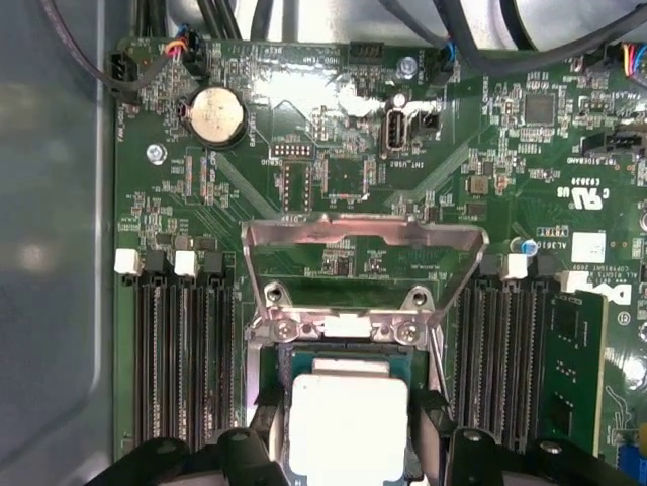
Out of the surface at <470, 49> and the surface at <248, 397>, which is closer in?

The surface at <470, 49>

How far from the camera would you say the cpu located at <349, 429> is? Report lengths in millimeters. Roughly is fine.

Approximately 141 mm

What's the camera depth reading for the surface at <473, 97>? Report lengths in millimeters. Roughly is fine.

Approximately 155 mm

From where the camera is, is the surface at <254, 77> the more distant one compared to the surface at <64, 33>?

Yep

Estimate how far from the lens the surface at <481, 286> is. Report lengths in millimeters. Roughly is fine.

Approximately 150 mm

Less than 92 mm from the camera: is that where the surface at <527, 357> is?

Nope

